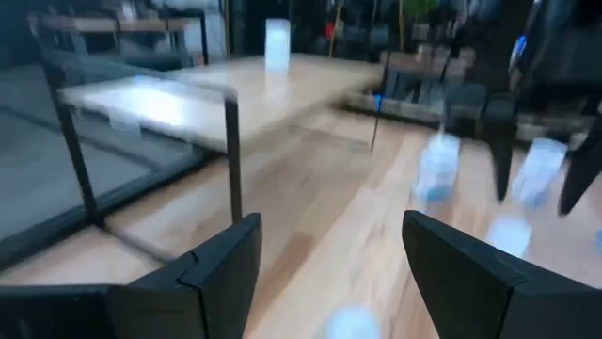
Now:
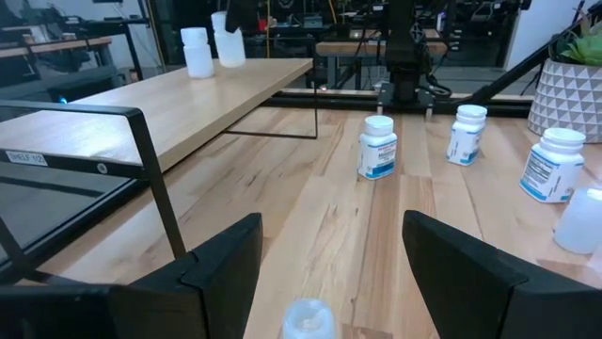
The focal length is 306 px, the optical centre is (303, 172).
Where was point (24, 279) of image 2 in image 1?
[94, 225]
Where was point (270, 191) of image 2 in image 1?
[320, 192]
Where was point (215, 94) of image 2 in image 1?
[290, 89]
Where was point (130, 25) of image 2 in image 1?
[206, 12]
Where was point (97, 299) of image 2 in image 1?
on the gripper
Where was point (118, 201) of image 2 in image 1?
[178, 173]
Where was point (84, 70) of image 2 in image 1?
[159, 48]
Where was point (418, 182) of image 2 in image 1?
[473, 212]
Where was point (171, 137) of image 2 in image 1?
[250, 123]
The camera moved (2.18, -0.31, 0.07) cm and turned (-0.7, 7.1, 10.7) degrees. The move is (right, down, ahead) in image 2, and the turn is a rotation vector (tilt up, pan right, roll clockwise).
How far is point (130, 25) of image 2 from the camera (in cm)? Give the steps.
Same point in image 1: (206, 12)
Lens distortion: small
With the camera's turn undone = (206, 12) rotated by (0.7, -7.1, -10.7) degrees = (131, 24)
Parallax in x = 131 - 130 = 1 px, too small to triangulate
Depth by eye ≈ 332.5 cm
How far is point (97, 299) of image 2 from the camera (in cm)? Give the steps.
Same point in image 1: it moves with the camera, so can't triangulate
Depth by eye ≈ 3.6 cm
